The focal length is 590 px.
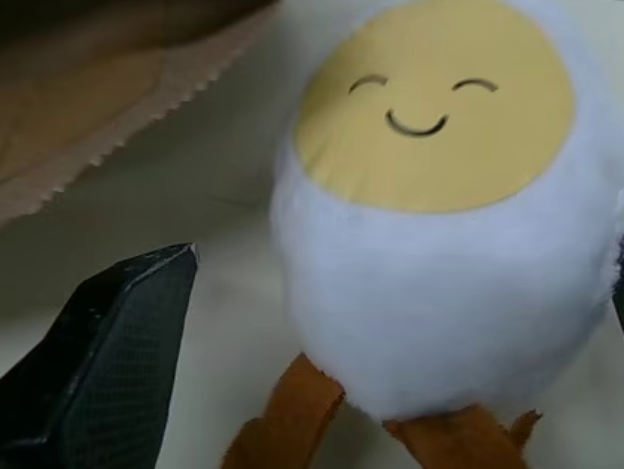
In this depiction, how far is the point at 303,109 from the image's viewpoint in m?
0.112

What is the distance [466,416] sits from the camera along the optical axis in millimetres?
85

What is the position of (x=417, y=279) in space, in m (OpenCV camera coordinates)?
(0.015, 0.006, 0.084)

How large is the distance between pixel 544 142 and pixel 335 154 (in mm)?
35

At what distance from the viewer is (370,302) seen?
0.086 meters

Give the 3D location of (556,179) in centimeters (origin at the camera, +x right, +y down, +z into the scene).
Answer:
(4.0, -0.9, 9.4)

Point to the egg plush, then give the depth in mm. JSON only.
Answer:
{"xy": [446, 198], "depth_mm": 87}

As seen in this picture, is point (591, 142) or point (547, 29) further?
point (547, 29)

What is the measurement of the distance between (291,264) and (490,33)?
59mm

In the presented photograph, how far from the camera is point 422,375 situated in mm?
85

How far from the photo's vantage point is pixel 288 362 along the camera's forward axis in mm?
100

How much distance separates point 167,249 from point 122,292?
0.081 ft

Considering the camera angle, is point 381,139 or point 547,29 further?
point 547,29

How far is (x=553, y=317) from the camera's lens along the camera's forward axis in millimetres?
85

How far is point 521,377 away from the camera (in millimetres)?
87

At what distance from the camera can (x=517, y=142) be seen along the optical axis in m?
0.096
